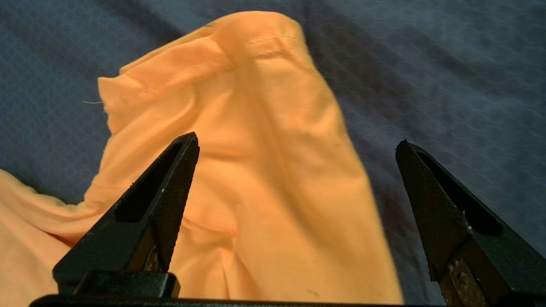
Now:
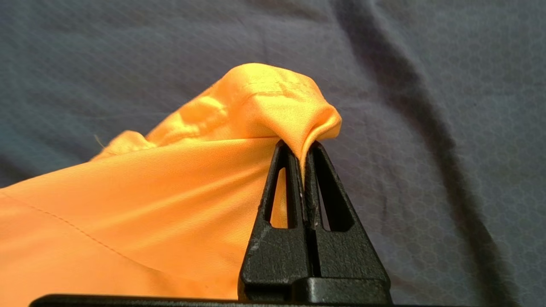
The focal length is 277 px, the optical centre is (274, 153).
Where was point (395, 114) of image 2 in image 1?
out of view
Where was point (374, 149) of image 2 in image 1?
out of view
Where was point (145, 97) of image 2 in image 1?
out of view
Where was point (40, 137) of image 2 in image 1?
out of view
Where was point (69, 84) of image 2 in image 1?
out of view
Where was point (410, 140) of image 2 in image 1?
out of view
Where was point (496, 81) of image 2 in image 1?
out of view
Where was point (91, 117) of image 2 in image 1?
out of view
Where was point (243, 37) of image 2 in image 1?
out of view
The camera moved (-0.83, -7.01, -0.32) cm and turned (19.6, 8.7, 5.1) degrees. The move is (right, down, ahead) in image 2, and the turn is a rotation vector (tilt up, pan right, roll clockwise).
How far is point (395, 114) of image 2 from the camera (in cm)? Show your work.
Same point in image 1: out of view, so can't triangulate
Estimated depth ≈ 17.4 cm
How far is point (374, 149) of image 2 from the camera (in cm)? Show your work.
Same point in image 1: out of view, so can't triangulate
Estimated depth ≈ 16.8 cm
